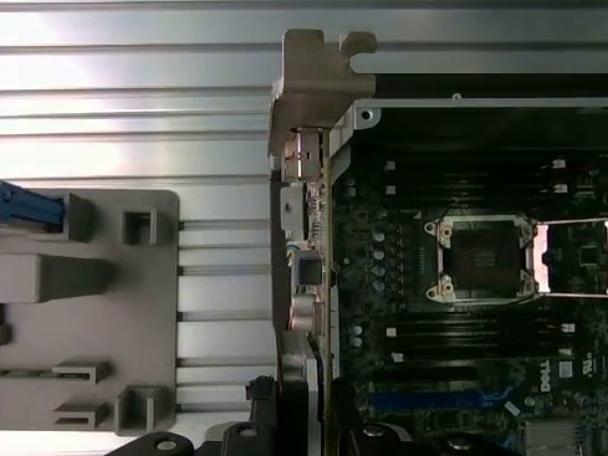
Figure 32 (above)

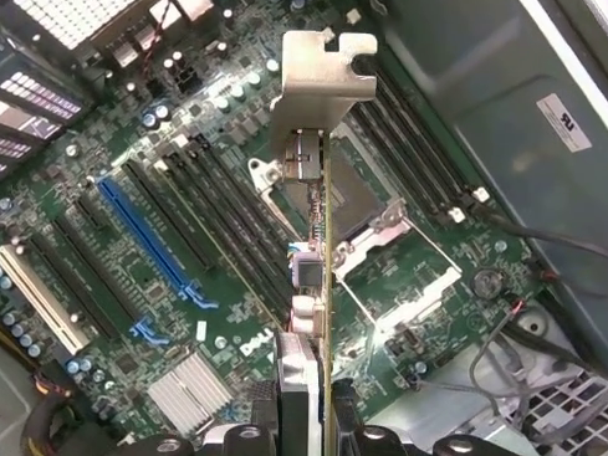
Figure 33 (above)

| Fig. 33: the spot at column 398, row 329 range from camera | 13.4 in |
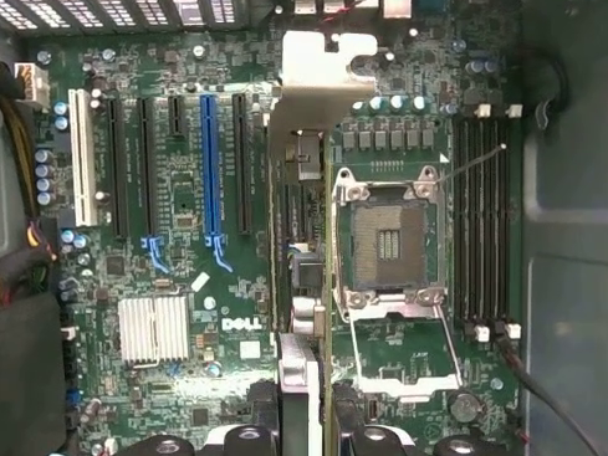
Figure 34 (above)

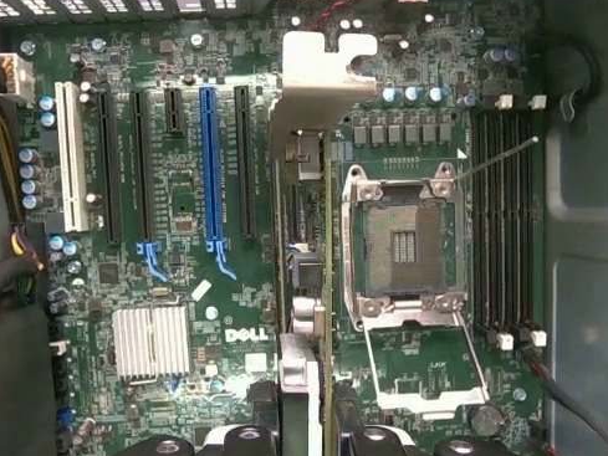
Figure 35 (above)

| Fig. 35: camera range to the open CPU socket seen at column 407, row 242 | 12.1 in |
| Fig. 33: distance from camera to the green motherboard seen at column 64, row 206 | 12.7 in |
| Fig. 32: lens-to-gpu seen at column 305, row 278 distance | 6.2 in |
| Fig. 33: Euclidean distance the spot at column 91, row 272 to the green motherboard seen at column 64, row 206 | 1.9 in |
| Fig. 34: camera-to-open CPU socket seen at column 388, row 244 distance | 13.0 in |
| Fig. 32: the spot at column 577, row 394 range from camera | 16.6 in |
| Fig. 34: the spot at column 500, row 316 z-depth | 13.2 in |
